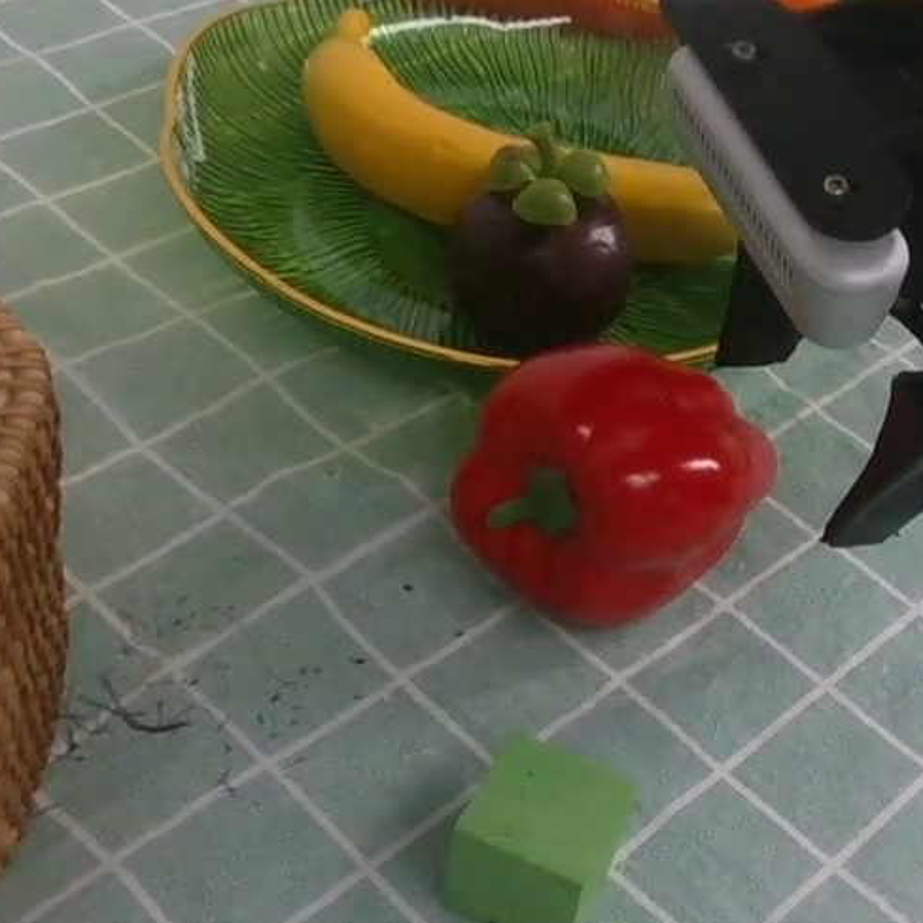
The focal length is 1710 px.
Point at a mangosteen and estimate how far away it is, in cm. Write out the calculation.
Location: (543, 252)
Opposite edges: (450, 261), (621, 220)
Apparent span = sqrt((621 - 450)^2 + (261 - 220)^2) = 176 px
Real span: about 5.8 cm
Depth = focal length * real span / apparent span = 1710 * 5.8 / 176 = 56.4 cm
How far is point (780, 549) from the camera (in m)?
0.56
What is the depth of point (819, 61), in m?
0.39
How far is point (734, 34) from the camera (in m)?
0.39
